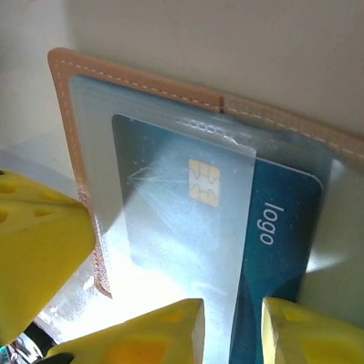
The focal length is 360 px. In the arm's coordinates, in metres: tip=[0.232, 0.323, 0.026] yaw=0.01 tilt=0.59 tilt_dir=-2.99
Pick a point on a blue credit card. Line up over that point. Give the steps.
Blue credit card: pixel (252, 233)
Going straight down, the gripper lands at: (248, 298)
Gap right in the picture ~ 0.000 m
Gap up in the picture ~ 0.022 m
Picture right, in the arm's axes = (cos(yaw), sin(yaw)) = (cos(0.01), sin(0.01)) = (1.000, 0.010)
Picture up, in the arm's axes = (-sin(yaw), cos(yaw)) = (-0.010, 1.000)
Move = gap right * picture right + gap up * picture up = 0.000 * (1.000, 0.010) + 0.022 * (-0.010, 1.000) = (0.000, 0.022) m
Goal = tip + move = (0.232, 0.323) + (0.000, 0.022) = (0.232, 0.345) m
Length of the move = sqrt(0.000**2 + 0.022**2) = 0.022 m
Lined up already (within 0.02 m)? 0.022 >= 0.02, so no
